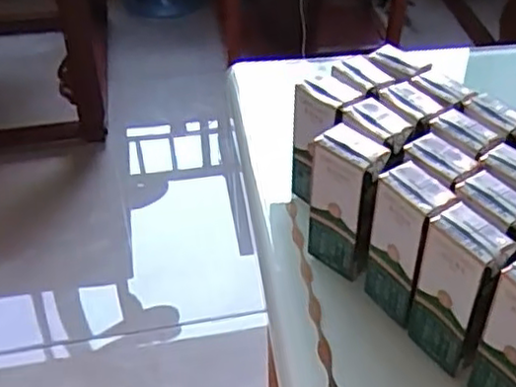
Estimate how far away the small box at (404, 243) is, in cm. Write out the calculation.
Opposite edges: (423, 170), (373, 300)
Actual span ≈ 11.7 cm
Span in the image = √((423 − 373)² + (300 − 170)²) = 139 px
Focal length ≈ 680 px
Distance = focal length × actual span ÷ span in the image = 680 × 11.7 ÷ 139 = 57.2 cm
